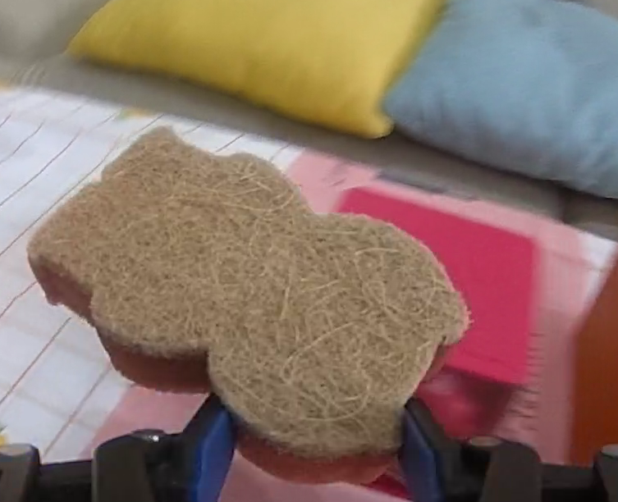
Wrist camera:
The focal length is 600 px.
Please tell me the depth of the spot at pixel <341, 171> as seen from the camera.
614 mm

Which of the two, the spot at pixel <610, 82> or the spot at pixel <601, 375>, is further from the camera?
the spot at pixel <610, 82>

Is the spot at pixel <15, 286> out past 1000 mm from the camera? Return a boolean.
false

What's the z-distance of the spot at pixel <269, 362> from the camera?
139 mm

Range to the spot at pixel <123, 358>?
143 mm

